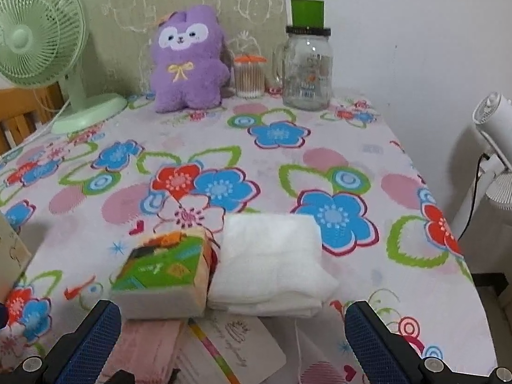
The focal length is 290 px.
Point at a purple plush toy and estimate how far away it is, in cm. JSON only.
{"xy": [188, 59], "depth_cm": 41.6}
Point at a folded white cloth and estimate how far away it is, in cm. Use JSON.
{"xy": [272, 266], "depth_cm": 17.3}
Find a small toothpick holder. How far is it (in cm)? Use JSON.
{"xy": [249, 75], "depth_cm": 46.1}
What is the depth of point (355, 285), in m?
0.189
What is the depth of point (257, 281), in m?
0.168
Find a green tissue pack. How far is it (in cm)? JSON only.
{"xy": [163, 276], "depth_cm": 15.5}
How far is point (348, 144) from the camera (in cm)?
34.2
